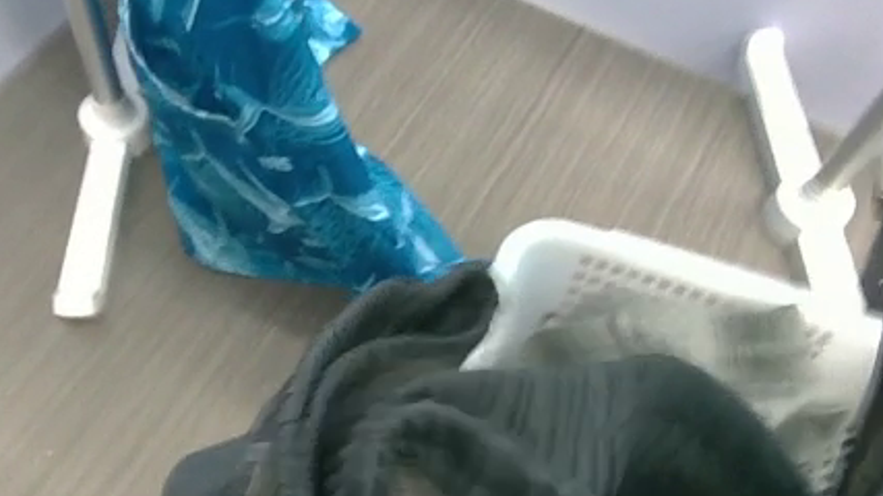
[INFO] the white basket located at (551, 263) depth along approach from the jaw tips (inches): 12
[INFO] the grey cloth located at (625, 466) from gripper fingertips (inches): 4
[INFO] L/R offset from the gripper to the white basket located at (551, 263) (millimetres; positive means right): 134
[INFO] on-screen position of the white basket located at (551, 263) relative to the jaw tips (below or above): above
